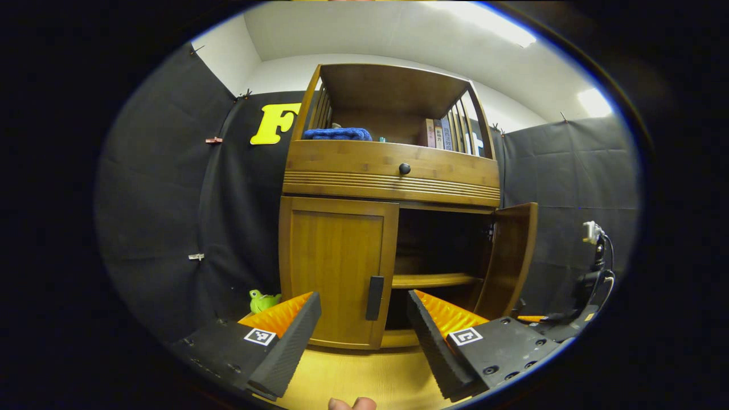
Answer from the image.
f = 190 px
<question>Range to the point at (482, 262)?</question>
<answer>417mm</answer>
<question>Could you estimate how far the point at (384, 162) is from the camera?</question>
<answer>413mm</answer>
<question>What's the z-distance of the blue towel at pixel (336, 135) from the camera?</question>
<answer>468mm</answer>
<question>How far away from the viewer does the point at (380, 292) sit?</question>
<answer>371mm</answer>
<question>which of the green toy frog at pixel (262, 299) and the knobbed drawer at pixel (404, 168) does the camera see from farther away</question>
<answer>The green toy frog</answer>
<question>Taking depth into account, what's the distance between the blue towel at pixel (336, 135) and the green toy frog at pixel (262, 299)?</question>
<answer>672mm</answer>
